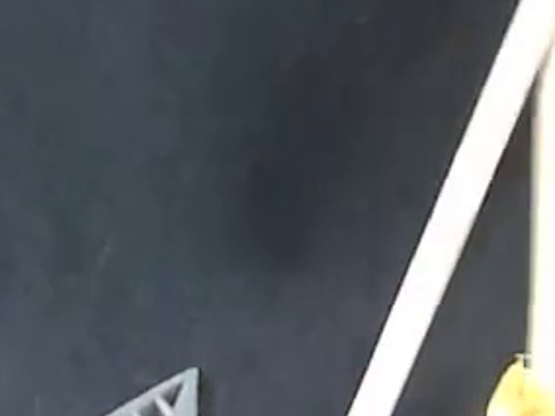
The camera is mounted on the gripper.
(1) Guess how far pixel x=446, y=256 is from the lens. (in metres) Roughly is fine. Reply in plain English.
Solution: It's roughly 0.14m from the lens.
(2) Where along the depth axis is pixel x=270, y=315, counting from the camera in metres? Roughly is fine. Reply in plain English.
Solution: Looks like 0.15m.
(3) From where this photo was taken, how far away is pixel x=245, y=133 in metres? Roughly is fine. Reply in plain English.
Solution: Estimated at 0.14m.
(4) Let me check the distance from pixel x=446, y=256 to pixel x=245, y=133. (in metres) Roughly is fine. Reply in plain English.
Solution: Approximately 0.04m.
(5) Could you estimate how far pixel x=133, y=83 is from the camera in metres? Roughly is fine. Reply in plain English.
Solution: It's about 0.14m away.
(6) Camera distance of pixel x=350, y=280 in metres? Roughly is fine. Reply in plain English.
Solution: Roughly 0.15m.
